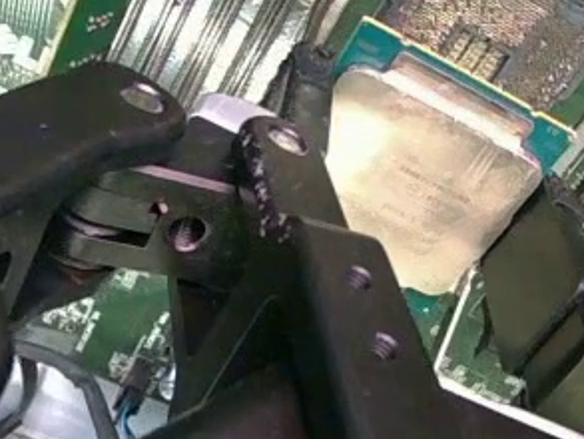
[INFO] 3D dist the spot at pixel (351,296) to the spot at pixel (495,362): 170 mm
[INFO] nearer the camera, the spot at pixel (240,120) or the spot at pixel (94,258): The spot at pixel (94,258)
[INFO] the spot at pixel (218,434) observed depth: 69 mm
[INFO] the spot at pixel (495,362) distance from lens: 239 mm
[INFO] depth at the spot at pixel (10,54): 201 mm
[INFO] depth of the spot at pixel (425,24): 182 mm
[INFO] depth reading for the spot at pixel (351,296): 82 mm
[INFO] the spot at pixel (425,24) to the spot at pixel (94,258) dist: 110 mm
